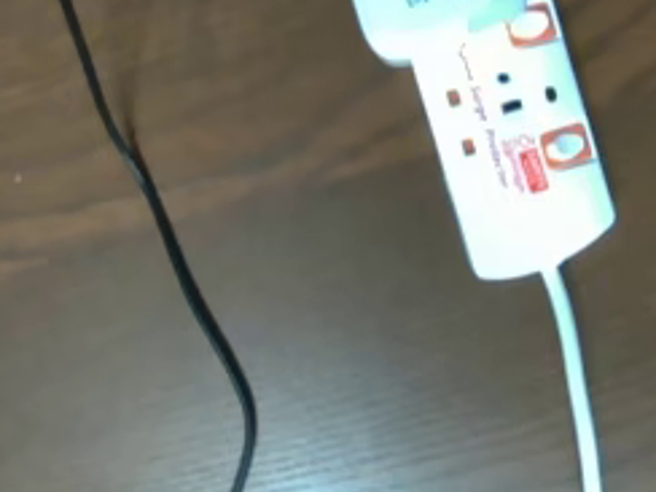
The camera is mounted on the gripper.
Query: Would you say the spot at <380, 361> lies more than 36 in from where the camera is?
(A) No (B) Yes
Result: A
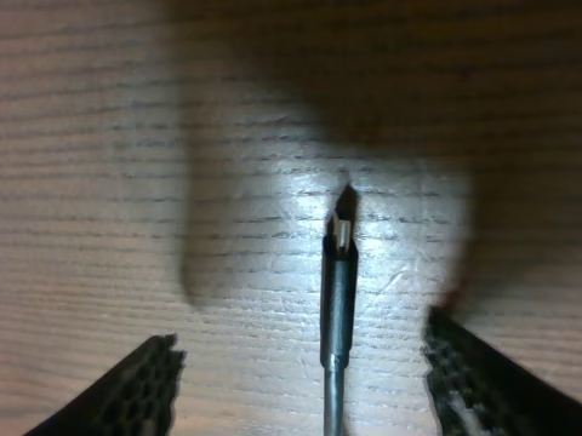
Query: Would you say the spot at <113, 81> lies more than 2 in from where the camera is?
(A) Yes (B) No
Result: A
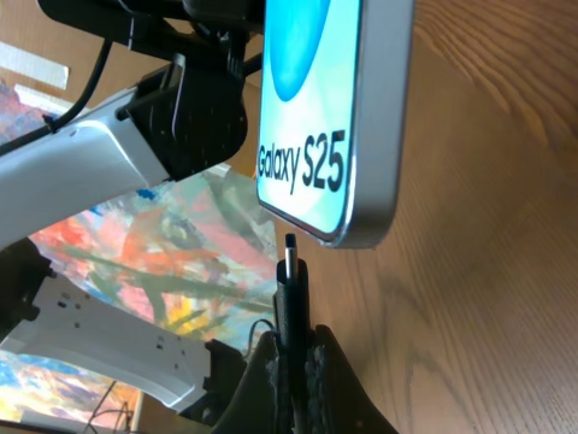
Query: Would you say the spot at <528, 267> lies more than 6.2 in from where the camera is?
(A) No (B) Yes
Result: B
